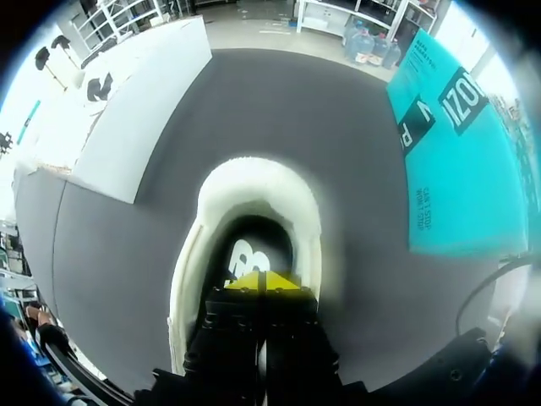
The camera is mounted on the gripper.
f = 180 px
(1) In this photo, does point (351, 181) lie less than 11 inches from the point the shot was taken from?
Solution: Yes.
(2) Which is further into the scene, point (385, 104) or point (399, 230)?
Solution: point (385, 104)
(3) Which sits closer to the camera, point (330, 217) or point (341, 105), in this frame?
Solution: point (330, 217)
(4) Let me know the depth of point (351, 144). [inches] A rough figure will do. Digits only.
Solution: 7
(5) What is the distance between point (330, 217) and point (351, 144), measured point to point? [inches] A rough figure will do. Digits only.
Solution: 4
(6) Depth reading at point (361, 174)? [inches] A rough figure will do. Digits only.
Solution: 7
